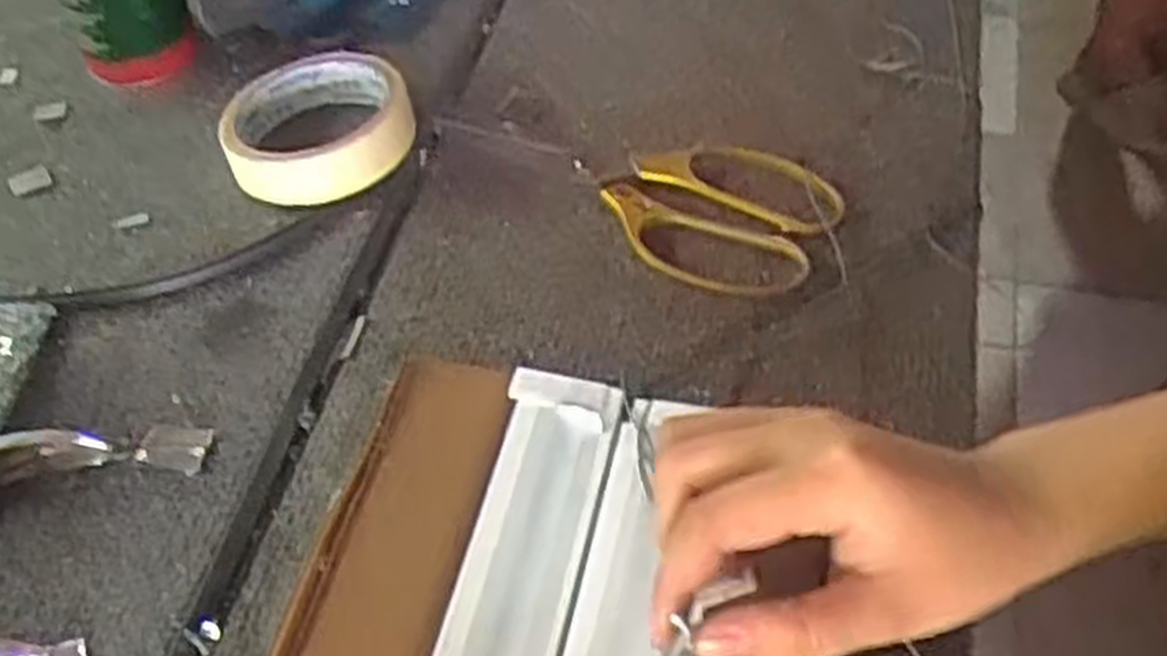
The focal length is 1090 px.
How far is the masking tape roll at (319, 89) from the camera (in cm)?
53.3
